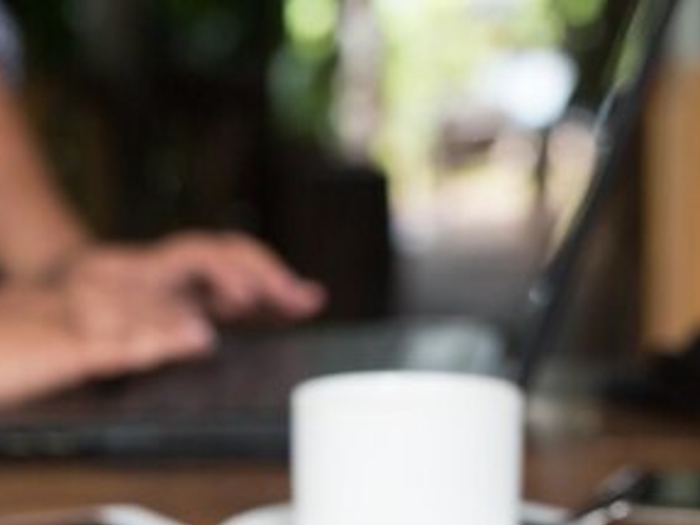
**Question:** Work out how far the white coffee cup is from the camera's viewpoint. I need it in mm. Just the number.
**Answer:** 886

